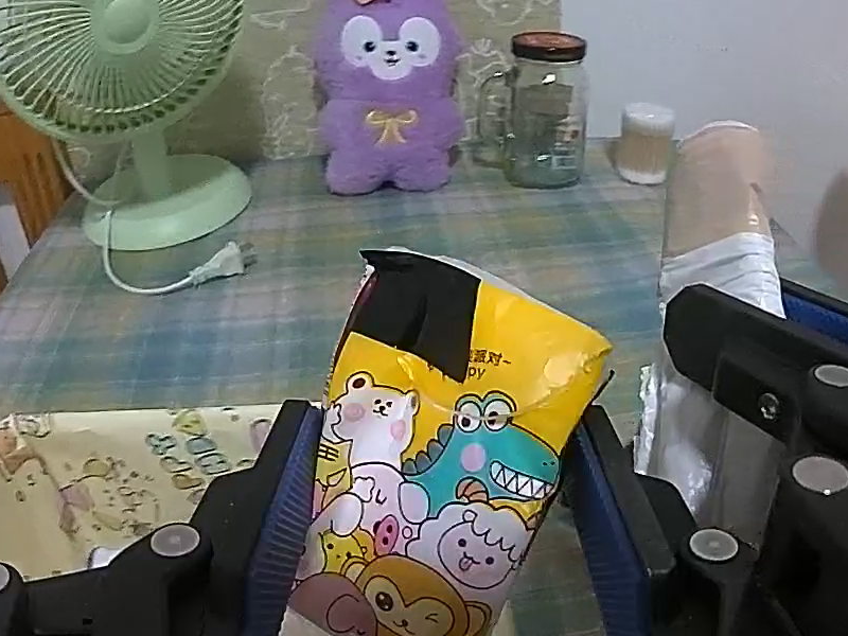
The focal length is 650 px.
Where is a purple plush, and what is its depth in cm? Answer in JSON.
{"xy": [391, 123], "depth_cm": 58.0}
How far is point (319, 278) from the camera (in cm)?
49.3
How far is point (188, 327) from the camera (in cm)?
44.0
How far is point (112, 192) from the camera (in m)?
0.58
